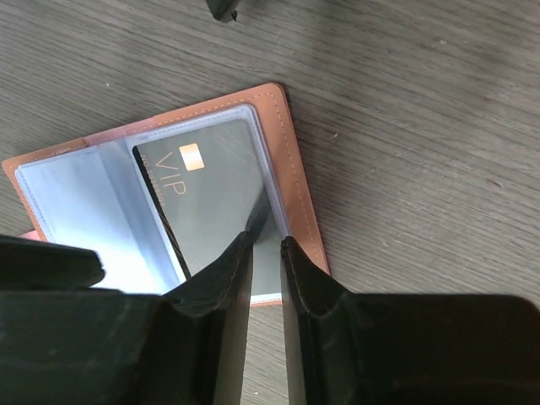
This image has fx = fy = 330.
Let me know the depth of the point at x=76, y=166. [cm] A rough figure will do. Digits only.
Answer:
16
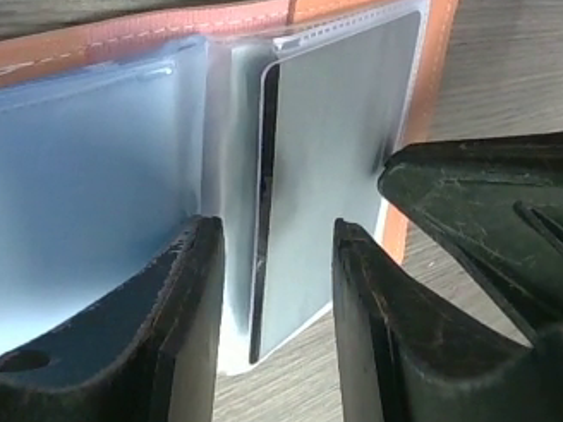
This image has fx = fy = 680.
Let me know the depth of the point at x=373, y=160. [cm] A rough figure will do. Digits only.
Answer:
18
